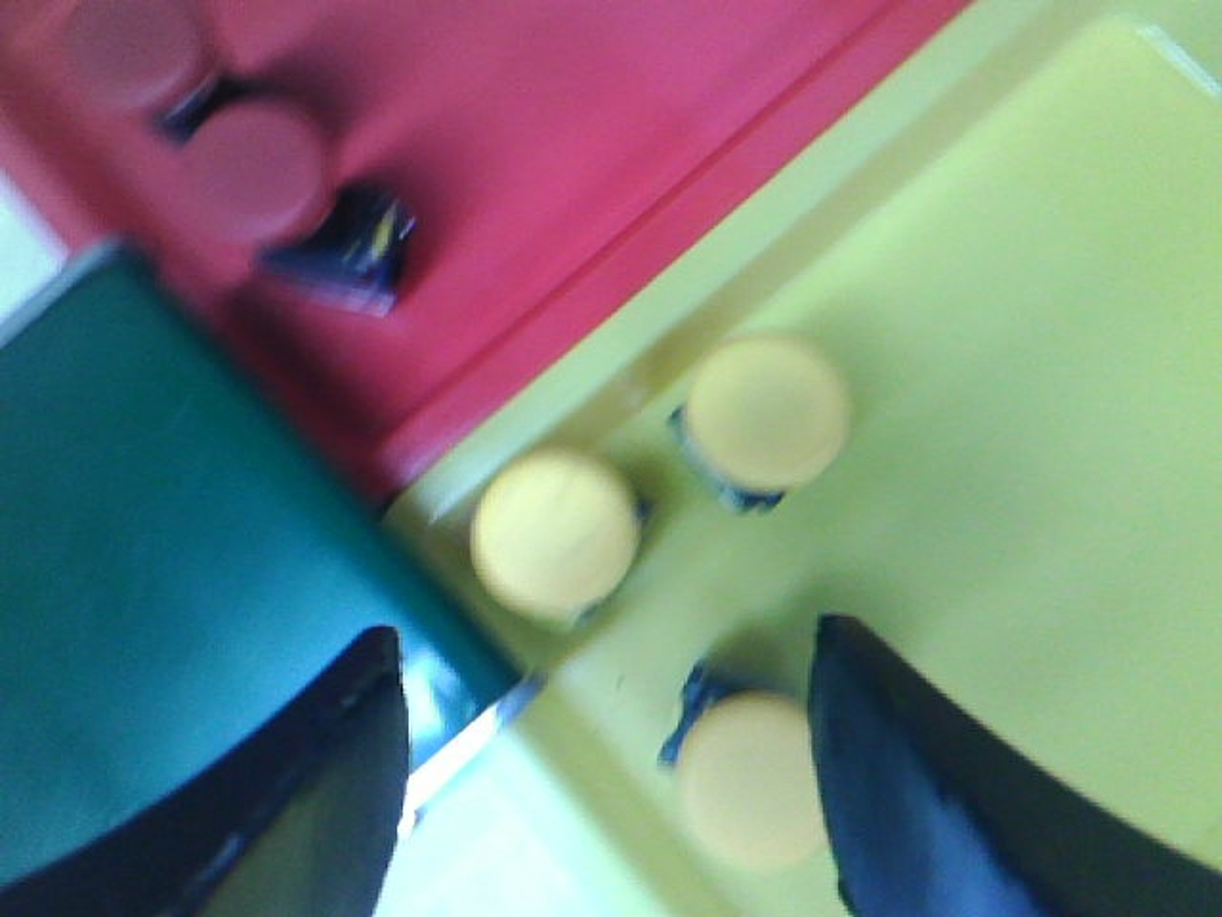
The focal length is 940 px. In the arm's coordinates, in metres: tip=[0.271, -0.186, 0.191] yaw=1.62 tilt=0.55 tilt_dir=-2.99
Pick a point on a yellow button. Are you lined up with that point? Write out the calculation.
Yellow button: at (554, 526)
Spot straight below the gripper: (662, 645)
Error right in the picture ≈ -0.023 m
Error up in the picture ≈ 0.029 m
Picture right, in the arm's axes = (cos(yaw), sin(yaw)) = (cos(1.62), sin(1.62)) = (-0.049, 0.999)
Picture up, in the arm's axes = (-sin(yaw), cos(yaw)) = (-0.999, -0.049)
Move = error right * picture right + error up * picture up = -0.023 * (-0.049, 0.999) + 0.029 * (-0.999, -0.049) = (-0.028, -0.024) m
New position = tip + move = (0.271, -0.186) + (-0.028, -0.024) = (0.243, -0.210) m
Length of the move = sqrt((-0.028)^2 + (-0.024)^2) = 0.037 m
Lined up (within 0.02 m)? 0.037 >= 0.02, so no
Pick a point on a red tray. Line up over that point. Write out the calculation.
Red tray: at (566, 142)
Spot straight below the gripper: (662, 645)
Error right in the picture ≈ -0.026 m
Error up in the picture ≈ 0.159 m
Picture right, in the arm's axes = (cos(yaw), sin(yaw)) = (cos(1.62), sin(1.62)) = (-0.049, 0.999)
Picture up, in the arm's axes = (-sin(yaw), cos(yaw)) = (-0.999, -0.049)
Move = error right * picture right + error up * picture up = -0.026 * (-0.049, 0.999) + 0.159 * (-0.999, -0.049) = (-0.158, -0.034) m
New position = tip + move = (0.271, -0.186) + (-0.158, -0.034) = (0.113, -0.220) m
Length of the move = sqrt((-0.158)^2 + (-0.034)^2) = 0.162 m
Already lined up (within 0.02 m)? 0.162 >= 0.02, so no
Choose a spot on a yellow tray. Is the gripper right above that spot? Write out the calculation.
Yellow tray: at (995, 243)
Spot straight below the gripper: (662, 645)
Error right in the picture ≈ 0.107 m
Error up in the picture ≈ 0.120 m
Picture right, in the arm's axes = (cos(yaw), sin(yaw)) = (cos(1.62), sin(1.62)) = (-0.049, 0.999)
Picture up, in the arm's axes = (-sin(yaw), cos(yaw)) = (-0.999, -0.049)
Move = error right * picture right + error up * picture up = 0.107 * (-0.049, 0.999) + 0.120 * (-0.999, -0.049) = (-0.125, 0.101) m
New position = tip + move = (0.271, -0.186) + (-0.125, 0.101) = (0.146, -0.085) m
Length of the move = sqrt((-0.125)^2 + 0.101^2) = 0.161 m
Lined up (within 0.02 m)? 0.161 >= 0.02, so no
